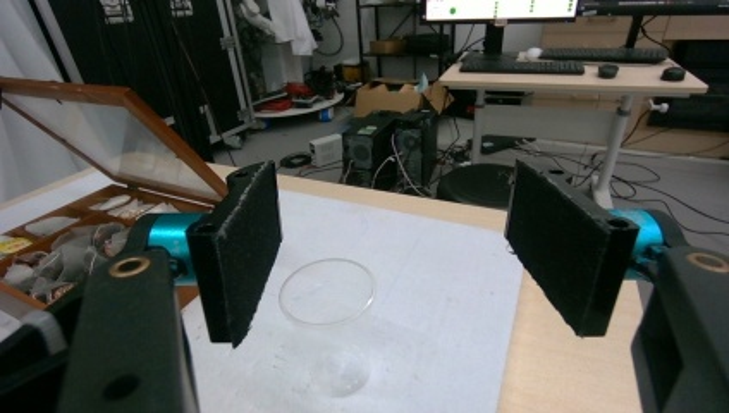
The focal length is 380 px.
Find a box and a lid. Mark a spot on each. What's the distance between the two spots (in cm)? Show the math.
Box: at (380, 97), depth ≈ 269.2 cm
Lid: at (97, 117), depth ≈ 37.2 cm
Difference in the image plane ≈ 79.3 cm
Depth difference = 269.2 - 37.2 = 232.0 cm
Total distance = √(difference in the image plane² + depth difference²) = √(79.3² + 232.0²) = 245.2 cm
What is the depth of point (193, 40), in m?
2.293
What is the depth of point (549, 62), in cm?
141.6
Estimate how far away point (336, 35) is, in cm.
342.1
